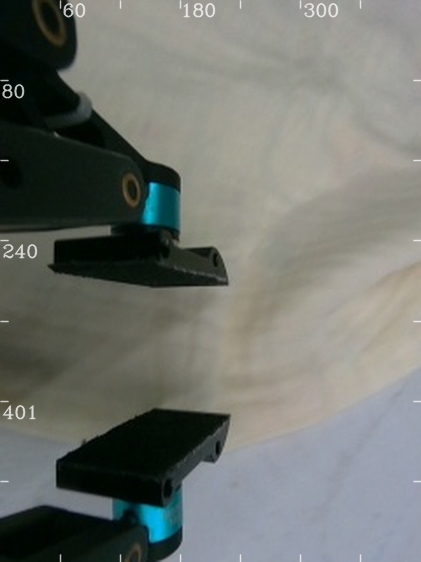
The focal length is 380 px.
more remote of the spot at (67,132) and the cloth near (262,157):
The cloth near (262,157)
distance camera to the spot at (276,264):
13.8 cm
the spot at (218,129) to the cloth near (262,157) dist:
1.9 cm
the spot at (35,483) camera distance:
9.7 cm
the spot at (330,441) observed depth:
13.8 cm
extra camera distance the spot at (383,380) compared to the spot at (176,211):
6.7 cm
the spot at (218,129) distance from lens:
13.8 cm
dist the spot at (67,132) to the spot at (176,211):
2.6 cm
